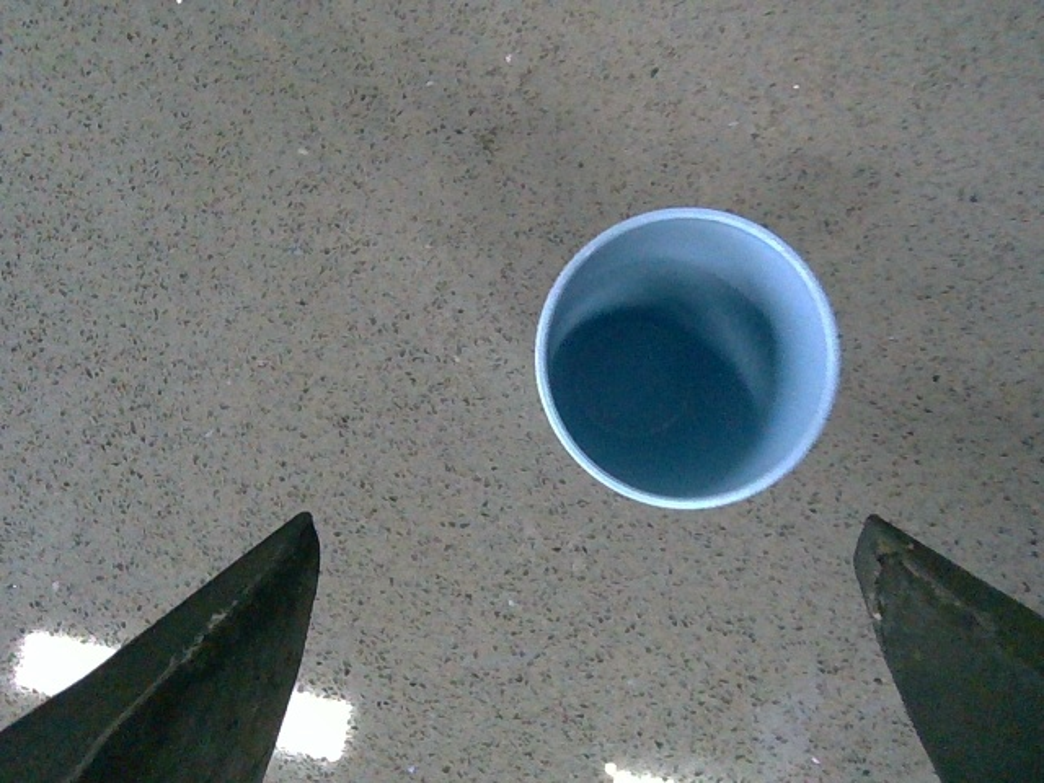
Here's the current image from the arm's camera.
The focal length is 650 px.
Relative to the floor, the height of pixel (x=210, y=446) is 0.000 meters.
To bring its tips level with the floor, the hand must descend 0.167 meters.
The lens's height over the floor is 0.270 meters.
